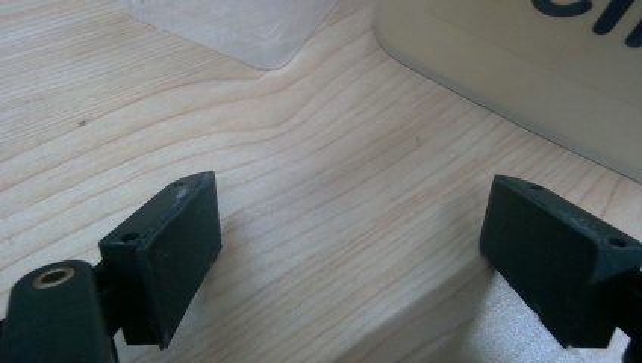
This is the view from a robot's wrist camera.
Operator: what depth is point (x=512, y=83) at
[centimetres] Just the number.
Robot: 11.2
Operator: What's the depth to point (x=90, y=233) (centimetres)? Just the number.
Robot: 10.3
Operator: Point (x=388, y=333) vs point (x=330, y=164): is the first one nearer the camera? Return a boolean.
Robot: true
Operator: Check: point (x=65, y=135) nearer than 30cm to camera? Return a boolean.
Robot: true
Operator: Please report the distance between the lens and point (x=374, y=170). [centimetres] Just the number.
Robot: 11.4
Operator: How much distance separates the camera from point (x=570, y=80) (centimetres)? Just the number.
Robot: 10.1
